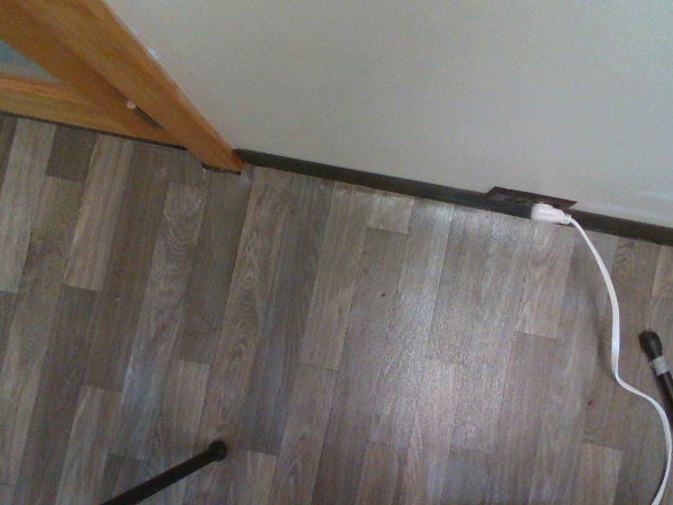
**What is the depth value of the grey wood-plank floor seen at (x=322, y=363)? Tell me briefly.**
117 cm or so.

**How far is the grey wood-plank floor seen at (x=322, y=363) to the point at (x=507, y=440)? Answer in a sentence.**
It comes to 33 cm.

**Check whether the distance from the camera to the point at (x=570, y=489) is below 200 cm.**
yes

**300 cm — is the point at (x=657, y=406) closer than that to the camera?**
yes

